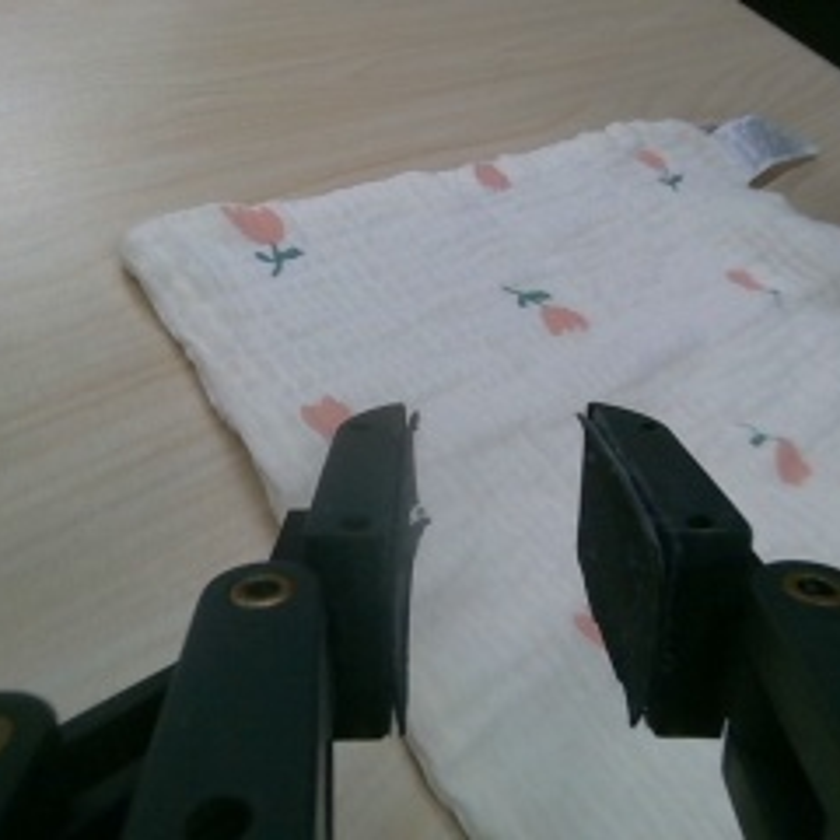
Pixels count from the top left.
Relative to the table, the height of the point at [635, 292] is 0 millimetres.
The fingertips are 64 millimetres off the table.
